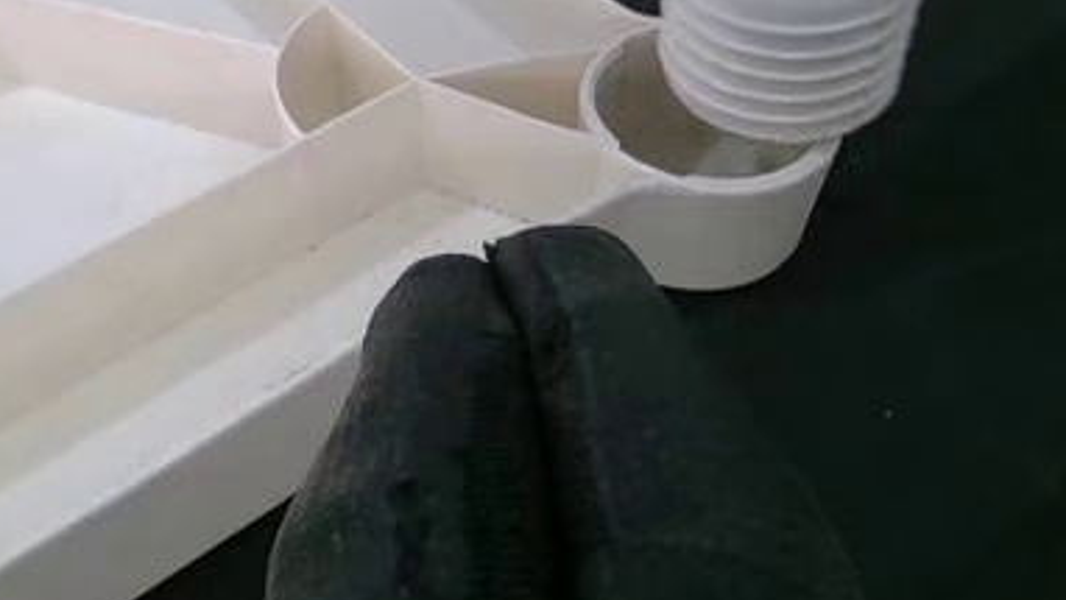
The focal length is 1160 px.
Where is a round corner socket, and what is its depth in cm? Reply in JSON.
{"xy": [712, 216], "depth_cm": 21.7}
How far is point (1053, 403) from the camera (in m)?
0.219
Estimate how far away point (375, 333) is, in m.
0.084
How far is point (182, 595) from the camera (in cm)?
19.3
